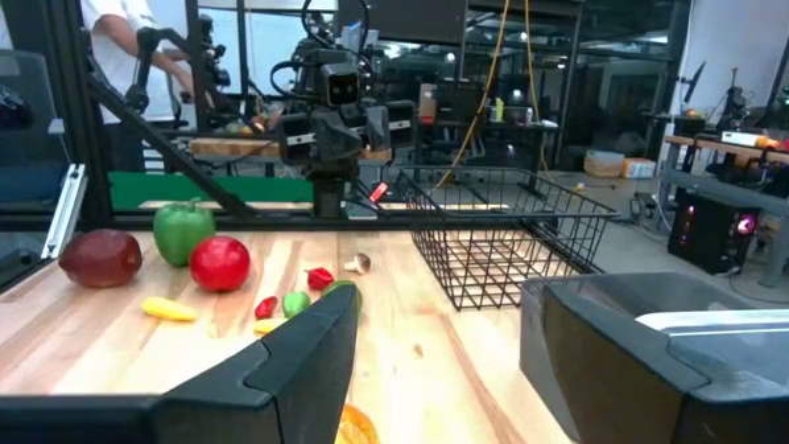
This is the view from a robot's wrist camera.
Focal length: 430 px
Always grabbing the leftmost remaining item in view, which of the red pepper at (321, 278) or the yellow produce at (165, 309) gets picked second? the red pepper
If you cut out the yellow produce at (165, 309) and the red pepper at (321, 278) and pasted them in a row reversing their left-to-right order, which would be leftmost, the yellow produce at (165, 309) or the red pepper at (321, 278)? the red pepper
